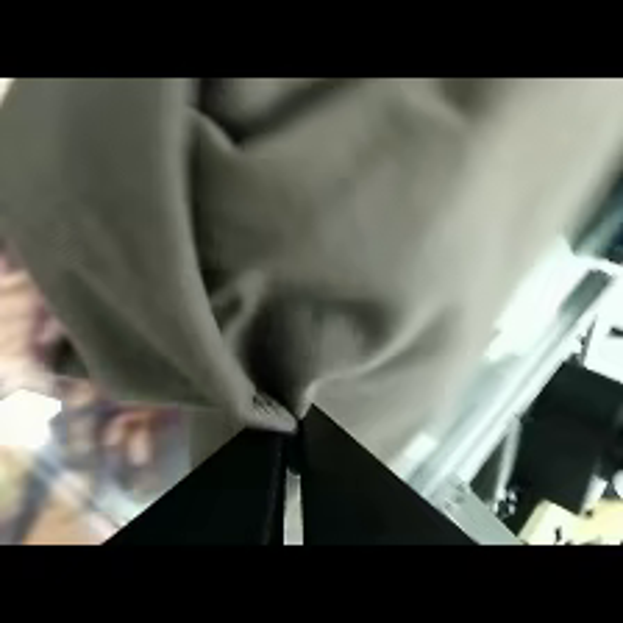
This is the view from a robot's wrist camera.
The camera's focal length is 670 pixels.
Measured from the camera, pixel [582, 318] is 672 mm away.
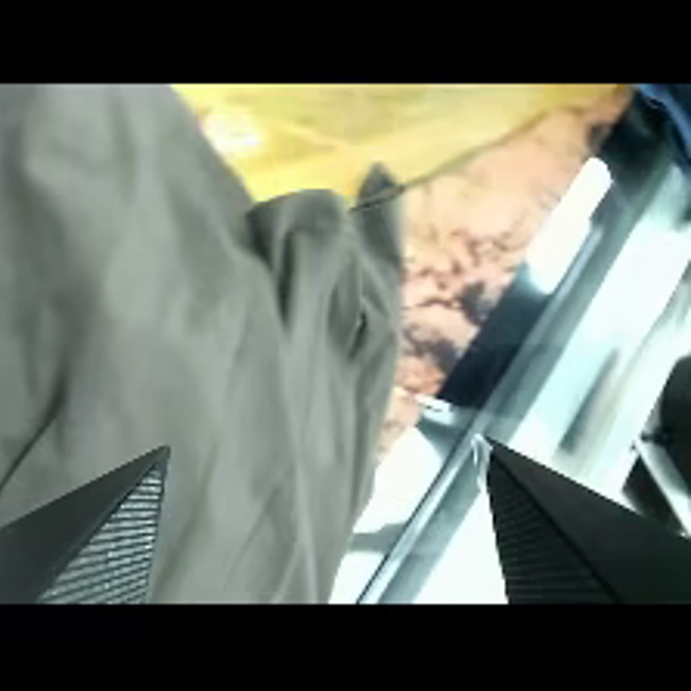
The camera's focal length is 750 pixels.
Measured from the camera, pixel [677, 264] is 695 mm away.
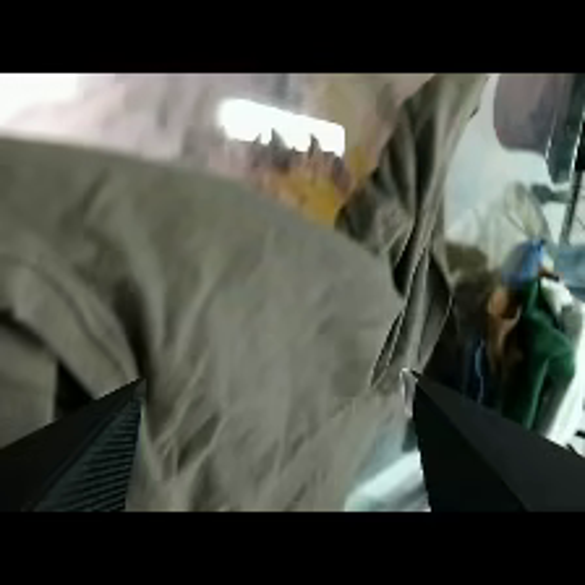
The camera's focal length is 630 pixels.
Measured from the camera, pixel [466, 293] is 831 mm away.
